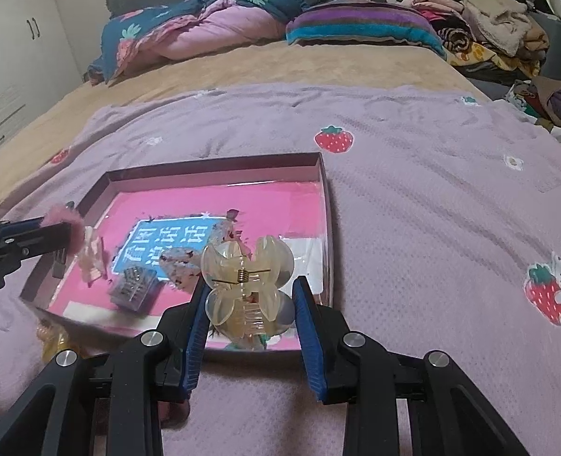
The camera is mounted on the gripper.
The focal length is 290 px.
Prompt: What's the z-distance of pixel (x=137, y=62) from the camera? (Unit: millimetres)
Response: About 1074 mm

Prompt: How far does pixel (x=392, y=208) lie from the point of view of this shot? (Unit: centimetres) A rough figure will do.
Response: About 29 cm

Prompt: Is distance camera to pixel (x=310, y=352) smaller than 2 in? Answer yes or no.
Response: No

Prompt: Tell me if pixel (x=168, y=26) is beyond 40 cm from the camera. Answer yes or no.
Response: Yes

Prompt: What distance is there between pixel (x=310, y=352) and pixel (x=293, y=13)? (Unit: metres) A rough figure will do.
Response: About 1.33 m

